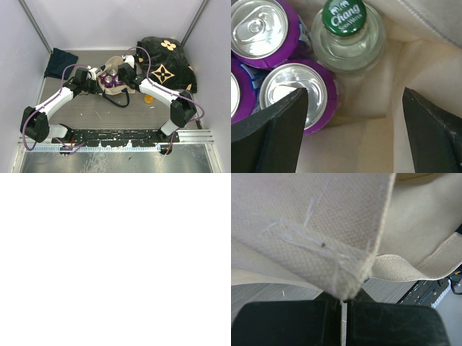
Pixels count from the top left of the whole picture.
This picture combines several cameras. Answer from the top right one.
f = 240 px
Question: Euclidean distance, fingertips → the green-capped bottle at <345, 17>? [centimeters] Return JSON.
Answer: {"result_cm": 4.7}

